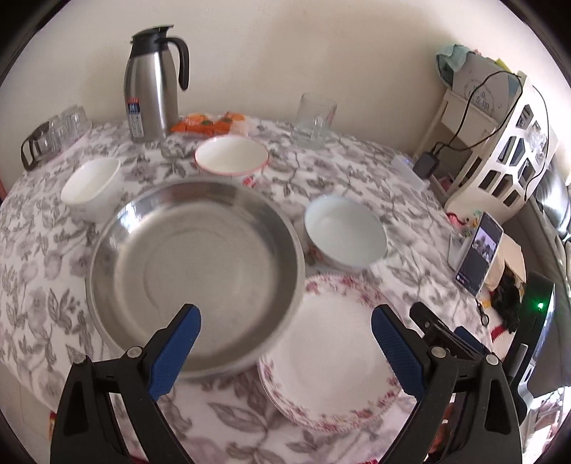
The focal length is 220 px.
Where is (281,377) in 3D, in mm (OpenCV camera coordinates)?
(-3, 135, 195)

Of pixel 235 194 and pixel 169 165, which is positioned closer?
pixel 235 194

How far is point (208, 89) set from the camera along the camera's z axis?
45.7 centimetres

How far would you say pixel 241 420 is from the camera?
0.541ft

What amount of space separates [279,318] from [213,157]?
28.5 cm

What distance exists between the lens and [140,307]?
185 mm

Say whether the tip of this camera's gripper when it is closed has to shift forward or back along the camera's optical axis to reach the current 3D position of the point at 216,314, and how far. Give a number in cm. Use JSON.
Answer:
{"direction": "forward", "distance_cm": 7.2}

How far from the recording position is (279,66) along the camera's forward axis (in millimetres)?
425

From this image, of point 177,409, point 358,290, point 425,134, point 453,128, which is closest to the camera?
point 177,409

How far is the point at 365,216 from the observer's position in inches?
11.70

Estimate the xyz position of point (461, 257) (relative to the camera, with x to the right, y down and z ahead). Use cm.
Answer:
(33.5, 2.3, 31.4)

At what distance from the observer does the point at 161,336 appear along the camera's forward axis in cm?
7.5

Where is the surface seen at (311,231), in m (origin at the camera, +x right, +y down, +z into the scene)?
(0.036, -0.018, 0.286)

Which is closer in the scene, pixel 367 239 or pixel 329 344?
pixel 329 344

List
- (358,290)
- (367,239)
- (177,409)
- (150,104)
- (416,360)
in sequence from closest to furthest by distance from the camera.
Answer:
(416,360)
(177,409)
(358,290)
(367,239)
(150,104)

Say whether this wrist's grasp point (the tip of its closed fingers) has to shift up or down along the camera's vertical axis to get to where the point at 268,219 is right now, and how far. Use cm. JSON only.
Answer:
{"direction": "up", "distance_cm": 6.5}

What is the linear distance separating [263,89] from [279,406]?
2.135ft

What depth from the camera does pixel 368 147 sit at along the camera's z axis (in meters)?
0.543

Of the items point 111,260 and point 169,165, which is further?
point 169,165

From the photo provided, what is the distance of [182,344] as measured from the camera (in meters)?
0.083

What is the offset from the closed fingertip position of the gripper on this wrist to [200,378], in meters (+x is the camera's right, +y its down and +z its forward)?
(-0.066, 0.070, 0.008)

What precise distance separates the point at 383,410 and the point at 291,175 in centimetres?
38.8

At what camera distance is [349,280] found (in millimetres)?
256

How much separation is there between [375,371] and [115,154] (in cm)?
62.1

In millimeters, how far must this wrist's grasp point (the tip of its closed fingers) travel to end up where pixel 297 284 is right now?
73

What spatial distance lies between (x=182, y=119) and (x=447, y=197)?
71.2 cm

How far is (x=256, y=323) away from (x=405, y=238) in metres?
0.297
